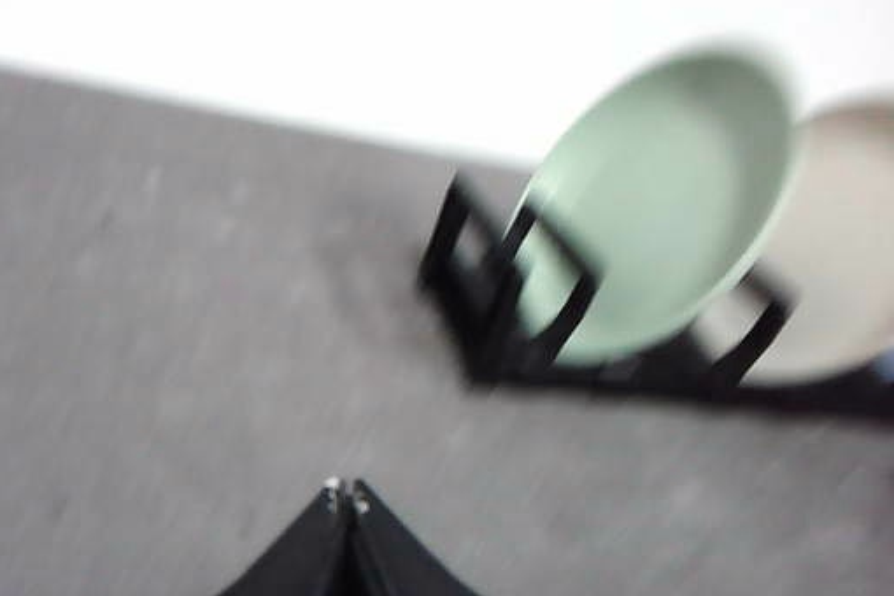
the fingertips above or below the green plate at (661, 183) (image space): below
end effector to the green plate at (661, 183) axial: 38cm
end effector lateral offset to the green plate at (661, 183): 19cm right
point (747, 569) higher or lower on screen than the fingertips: lower
